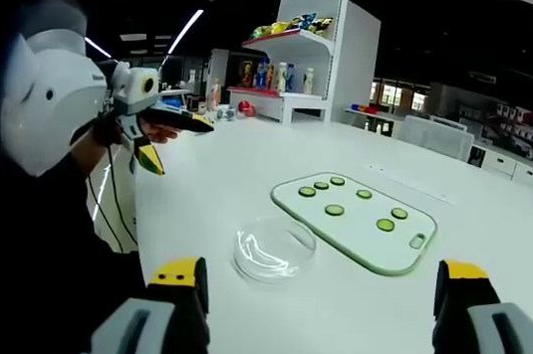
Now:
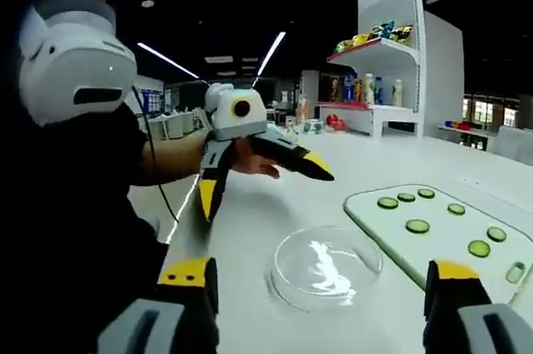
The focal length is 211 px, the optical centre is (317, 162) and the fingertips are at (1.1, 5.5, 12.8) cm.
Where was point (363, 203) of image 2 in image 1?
[286, 192]
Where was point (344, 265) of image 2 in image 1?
[285, 246]
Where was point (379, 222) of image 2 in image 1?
[302, 208]
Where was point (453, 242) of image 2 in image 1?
[364, 221]
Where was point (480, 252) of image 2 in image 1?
[386, 227]
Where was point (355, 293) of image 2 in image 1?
[297, 268]
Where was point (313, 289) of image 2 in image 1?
[268, 267]
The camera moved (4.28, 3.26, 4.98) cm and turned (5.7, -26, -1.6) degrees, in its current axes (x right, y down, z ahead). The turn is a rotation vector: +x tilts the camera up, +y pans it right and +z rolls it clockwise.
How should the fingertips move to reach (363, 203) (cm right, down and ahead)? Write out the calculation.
In image 1: (286, 192)
Lens distortion: too large to triangulate
Estimated depth ≈ 31.7 cm
Right of the camera ≈ 7.0 cm
Down from the camera ≈ 6.4 cm
Offset = (right, down, depth) - fingertips = (7.0, 6.4, 31.7) - (1.1, 5.5, 12.8) = (5.9, 0.9, 18.9) cm
Between the fingers? no
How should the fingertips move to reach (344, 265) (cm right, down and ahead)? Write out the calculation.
In image 1: (285, 246)
Lens distortion: too large to triangulate
Estimated depth ≈ 19.2 cm
Right of the camera ≈ 2.7 cm
Down from the camera ≈ 10.4 cm
Offset = (right, down, depth) - fingertips = (2.7, 10.4, 19.2) - (1.1, 5.5, 12.8) = (1.6, 4.9, 6.4) cm
Between the fingers? no
